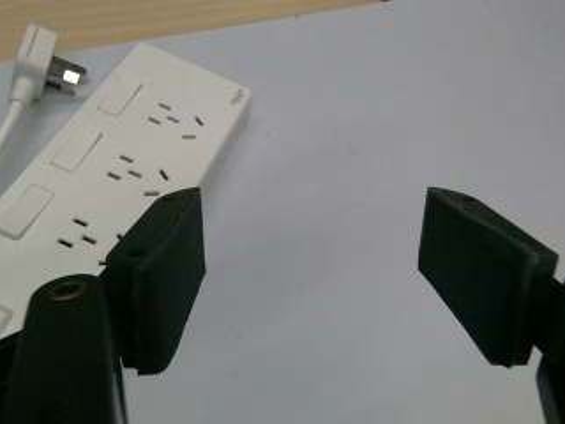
Q1. How far is it from the surface at x=179, y=219 over to the white plastic power strip at x=103, y=181 in mm?
A1. About 144 mm.

Q2. Need depth of the surface at x=129, y=209 from the camera. (in mm)
A2. About 206 mm.

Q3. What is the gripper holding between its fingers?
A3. The gripper isn't holding anything; its fingers are open and empty.

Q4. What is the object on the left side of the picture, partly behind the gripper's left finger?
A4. It is a white power strip with several sockets and switches.

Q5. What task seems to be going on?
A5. Possibly reaching for something on the table

Q6. When you look at this picture and think about how far things are from the camera, which would you say is nearer, the surface at x=110, y=128 or the surface at x=491, y=113?
A6. The surface at x=110, y=128.

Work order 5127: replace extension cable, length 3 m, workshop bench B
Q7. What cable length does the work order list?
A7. 3 m

